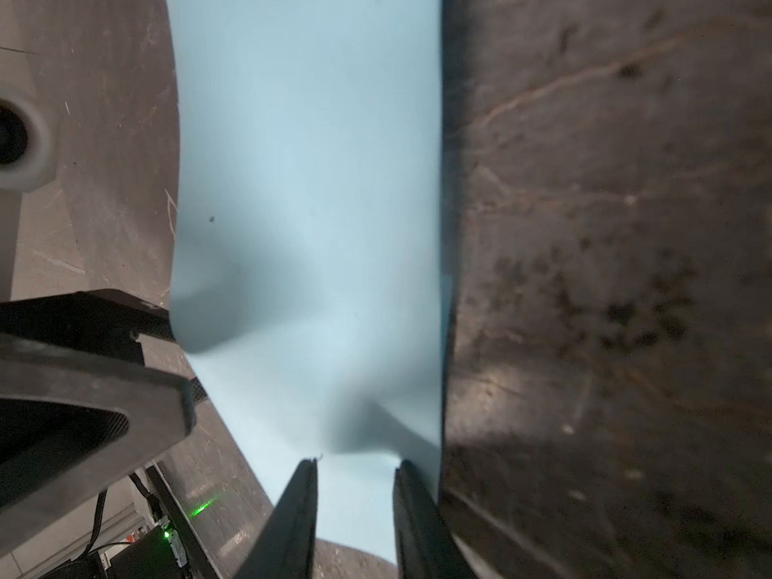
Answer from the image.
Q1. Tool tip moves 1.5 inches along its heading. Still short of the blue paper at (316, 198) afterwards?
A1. No.

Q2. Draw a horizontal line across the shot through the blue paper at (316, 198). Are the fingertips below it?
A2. Yes.

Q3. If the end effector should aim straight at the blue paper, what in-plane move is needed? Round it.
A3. 0 inches left, then 3 inches up.

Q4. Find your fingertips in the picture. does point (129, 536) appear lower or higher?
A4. Lower.

